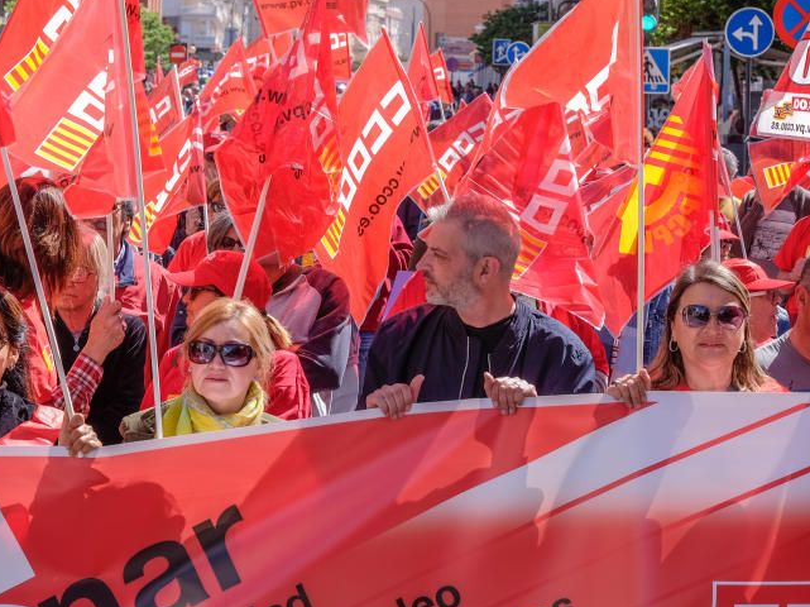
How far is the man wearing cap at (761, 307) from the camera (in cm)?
679.3
